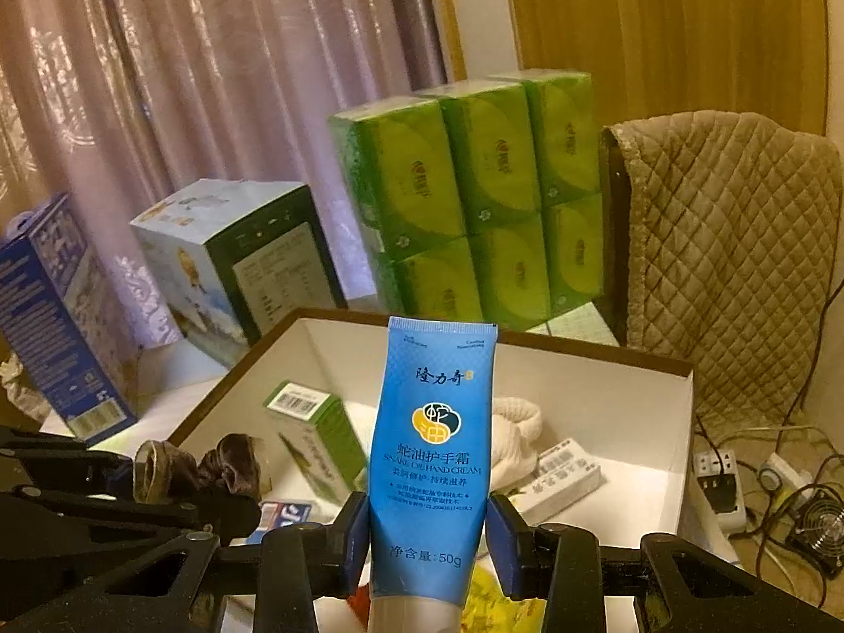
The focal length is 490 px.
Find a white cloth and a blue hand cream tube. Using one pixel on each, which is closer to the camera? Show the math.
White cloth: at (515, 418), depth ≈ 36.7 cm
Blue hand cream tube: at (431, 444), depth ≈ 15.5 cm
Depths: 15.5 < 36.7
Closer: blue hand cream tube
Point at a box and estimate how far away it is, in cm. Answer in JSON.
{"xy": [234, 255], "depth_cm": 41.3}
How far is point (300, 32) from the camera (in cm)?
103.1
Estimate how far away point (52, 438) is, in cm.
17.6
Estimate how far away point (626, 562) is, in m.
0.09
